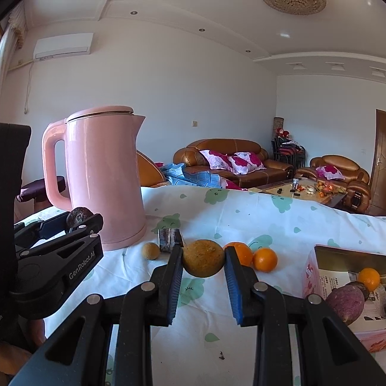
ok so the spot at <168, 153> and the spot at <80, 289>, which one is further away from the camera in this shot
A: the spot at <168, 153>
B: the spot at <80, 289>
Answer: A
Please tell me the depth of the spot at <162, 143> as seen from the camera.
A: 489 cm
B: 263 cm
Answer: B
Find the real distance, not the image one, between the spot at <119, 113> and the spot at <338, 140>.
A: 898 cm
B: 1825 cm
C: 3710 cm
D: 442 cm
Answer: D
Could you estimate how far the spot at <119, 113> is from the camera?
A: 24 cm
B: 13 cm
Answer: A
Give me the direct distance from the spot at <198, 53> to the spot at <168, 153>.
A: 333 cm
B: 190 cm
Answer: B
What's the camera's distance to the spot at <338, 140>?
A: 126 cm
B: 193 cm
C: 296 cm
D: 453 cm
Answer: C
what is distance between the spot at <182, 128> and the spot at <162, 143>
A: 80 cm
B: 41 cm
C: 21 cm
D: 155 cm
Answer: B
